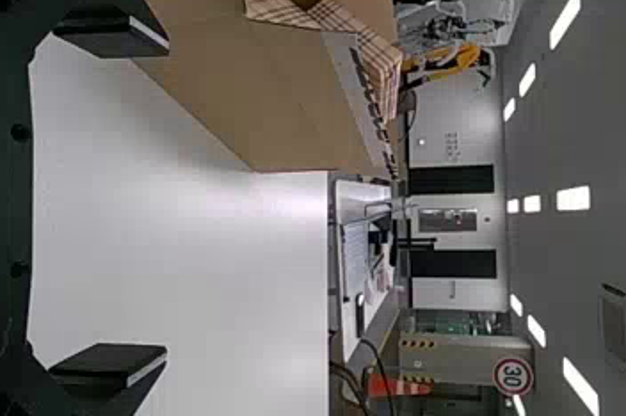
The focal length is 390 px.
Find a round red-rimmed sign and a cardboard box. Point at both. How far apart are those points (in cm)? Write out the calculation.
Round red-rimmed sign: at (514, 374), depth ≈ 454.1 cm
Cardboard box: at (304, 118), depth ≈ 34.7 cm
Difference across the image ≈ 287.8 cm
Depth difference = 454.1 − 34.7 = 419.4 cm
Total distance = √(difference across the image² + depth difference²) = √(287.8² + 419.4²) = 508.7 cm
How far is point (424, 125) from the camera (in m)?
10.364
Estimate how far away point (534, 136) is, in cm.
705.0
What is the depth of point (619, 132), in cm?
373.0
